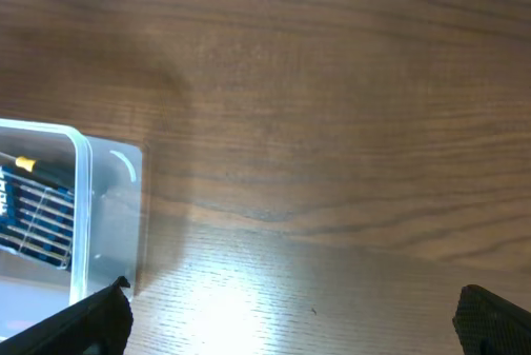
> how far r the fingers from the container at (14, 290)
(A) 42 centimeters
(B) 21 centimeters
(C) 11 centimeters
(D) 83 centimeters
A
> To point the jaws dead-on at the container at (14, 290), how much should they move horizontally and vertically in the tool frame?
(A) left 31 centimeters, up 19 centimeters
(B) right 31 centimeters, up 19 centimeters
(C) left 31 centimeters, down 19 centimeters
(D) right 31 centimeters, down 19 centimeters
C
